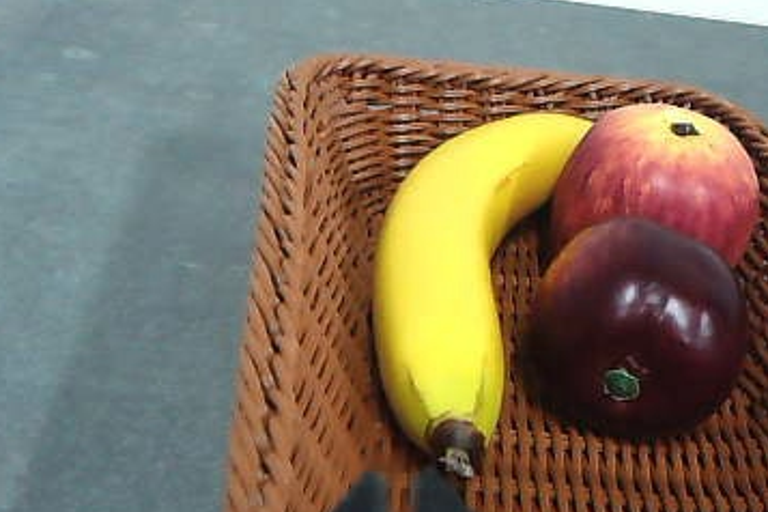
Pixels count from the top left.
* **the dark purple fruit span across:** 6 cm.
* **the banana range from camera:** 28 cm.
